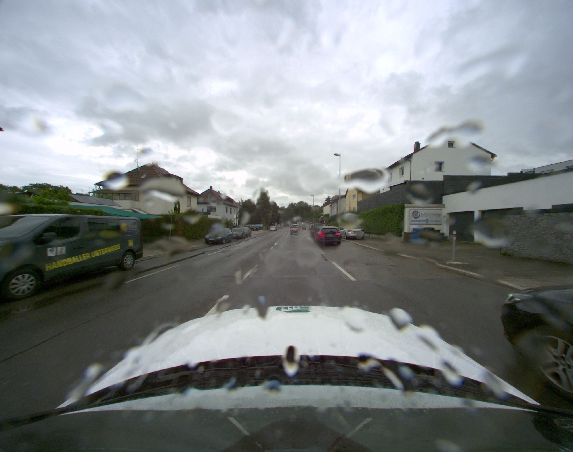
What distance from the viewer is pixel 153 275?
22.9 feet

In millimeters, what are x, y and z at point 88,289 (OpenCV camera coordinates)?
(-5223, 1659, 5551)

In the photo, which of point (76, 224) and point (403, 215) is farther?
point (403, 215)

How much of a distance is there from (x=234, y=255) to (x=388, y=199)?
629 inches

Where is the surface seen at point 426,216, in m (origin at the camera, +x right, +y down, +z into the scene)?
(10.55, -0.66, 16.67)

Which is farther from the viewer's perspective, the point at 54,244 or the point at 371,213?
the point at 371,213

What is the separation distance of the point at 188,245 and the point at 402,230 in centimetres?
1778

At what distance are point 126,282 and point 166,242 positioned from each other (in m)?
13.9

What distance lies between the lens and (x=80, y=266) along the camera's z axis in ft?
19.7

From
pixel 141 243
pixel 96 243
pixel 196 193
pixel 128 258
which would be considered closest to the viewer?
pixel 96 243

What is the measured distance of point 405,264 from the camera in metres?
8.03

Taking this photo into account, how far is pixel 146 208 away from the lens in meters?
26.9

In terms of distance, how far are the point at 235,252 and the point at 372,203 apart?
59.5ft

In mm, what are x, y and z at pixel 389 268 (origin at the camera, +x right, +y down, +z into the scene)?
(3398, 1485, 7329)

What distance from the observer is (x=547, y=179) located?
10.1m

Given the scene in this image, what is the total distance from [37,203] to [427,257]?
16.5 metres

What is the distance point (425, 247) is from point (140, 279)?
46.0 feet

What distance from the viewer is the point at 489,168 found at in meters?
24.3

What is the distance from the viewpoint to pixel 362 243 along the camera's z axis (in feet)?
55.9

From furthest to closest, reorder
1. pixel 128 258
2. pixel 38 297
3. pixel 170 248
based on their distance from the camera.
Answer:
pixel 170 248 → pixel 128 258 → pixel 38 297

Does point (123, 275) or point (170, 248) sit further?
point (170, 248)

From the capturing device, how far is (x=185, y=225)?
19.7 m

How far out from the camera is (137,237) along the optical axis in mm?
8373
